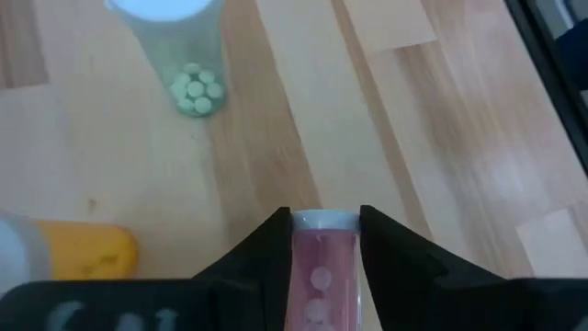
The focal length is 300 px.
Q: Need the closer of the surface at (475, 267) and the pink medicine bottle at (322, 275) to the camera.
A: The surface at (475, 267)
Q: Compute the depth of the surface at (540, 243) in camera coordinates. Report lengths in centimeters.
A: About 14cm
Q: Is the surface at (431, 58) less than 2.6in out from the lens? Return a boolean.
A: False
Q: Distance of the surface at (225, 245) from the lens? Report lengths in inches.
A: About 5in
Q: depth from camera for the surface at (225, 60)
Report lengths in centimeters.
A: About 13cm
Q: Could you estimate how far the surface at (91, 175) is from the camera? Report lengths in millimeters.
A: About 111mm
